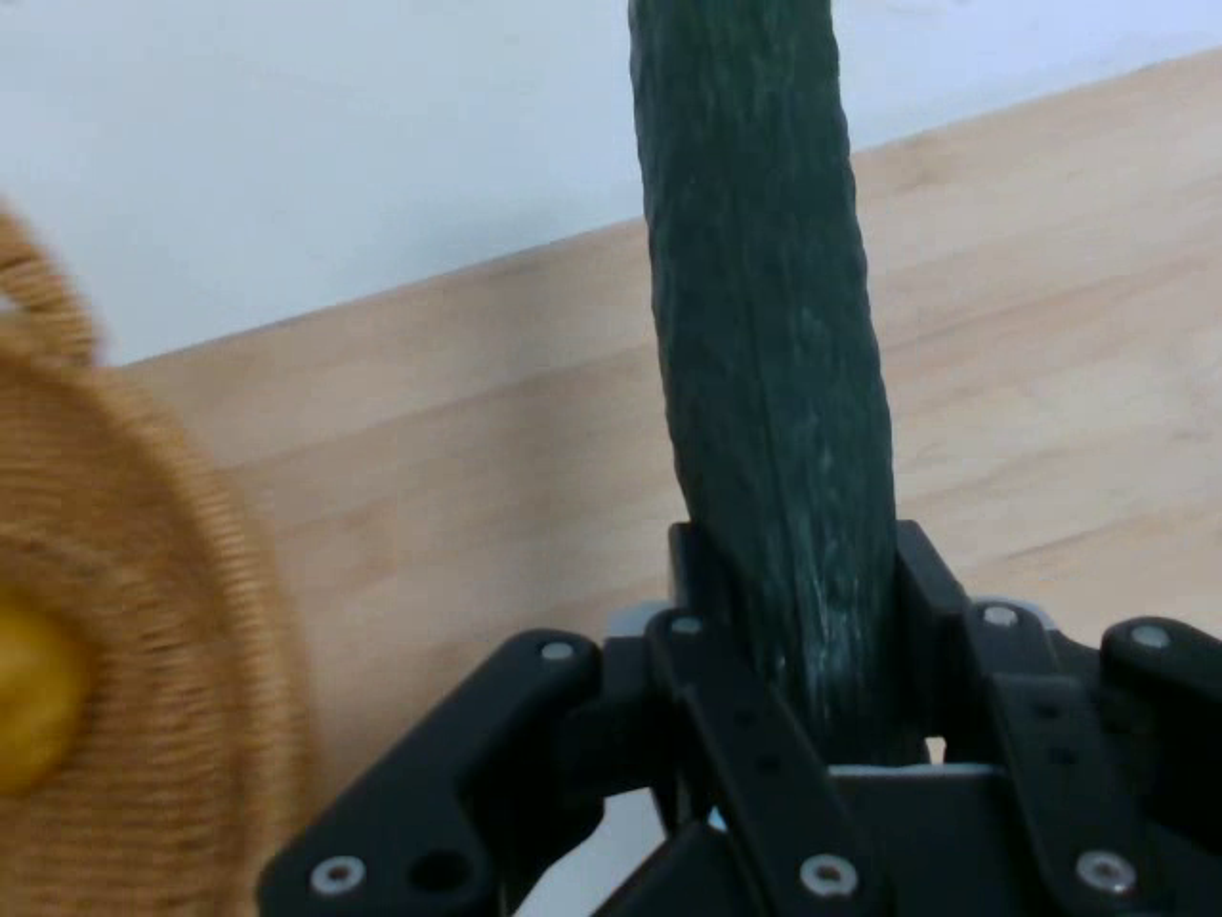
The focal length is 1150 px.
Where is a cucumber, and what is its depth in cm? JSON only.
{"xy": [778, 419], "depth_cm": 17.3}
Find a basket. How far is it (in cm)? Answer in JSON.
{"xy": [180, 791], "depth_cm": 30.8}
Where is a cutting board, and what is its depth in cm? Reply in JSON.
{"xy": [447, 447], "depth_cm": 34.7}
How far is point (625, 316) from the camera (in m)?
0.358
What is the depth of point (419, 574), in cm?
33.2
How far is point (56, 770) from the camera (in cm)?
31.3
